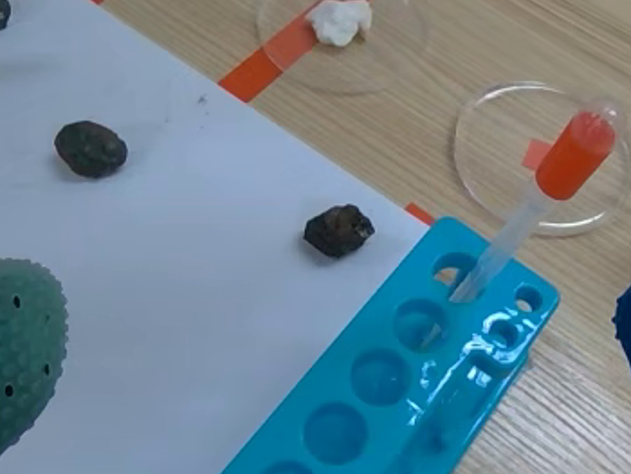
Prompt: the small dark lumpy mineral at <92, 150> how wide
Options: 1.5 centimeters | 2.7 centimeters
Response: 2.7 centimeters

Prompt: How far does the small dark lumpy mineral at <92, 150> lie from the point of view of this shot?
Options: 63.1 centimeters | 30.3 centimeters
Response: 30.3 centimeters

